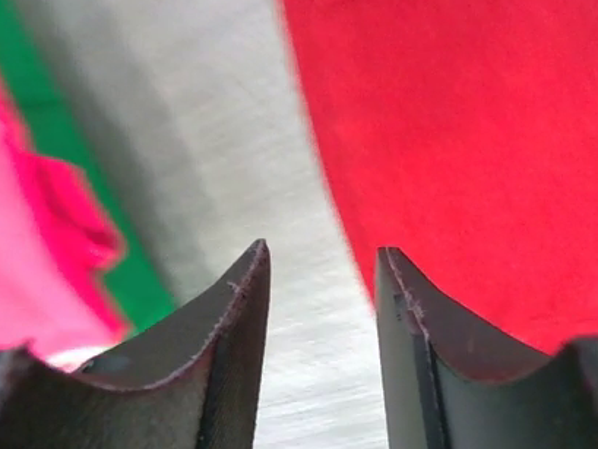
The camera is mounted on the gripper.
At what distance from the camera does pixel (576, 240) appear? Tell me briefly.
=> Around 24.1 cm.
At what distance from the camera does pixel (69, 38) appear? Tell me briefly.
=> Around 29.7 cm.
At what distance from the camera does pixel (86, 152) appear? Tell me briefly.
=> Around 31.6 cm.
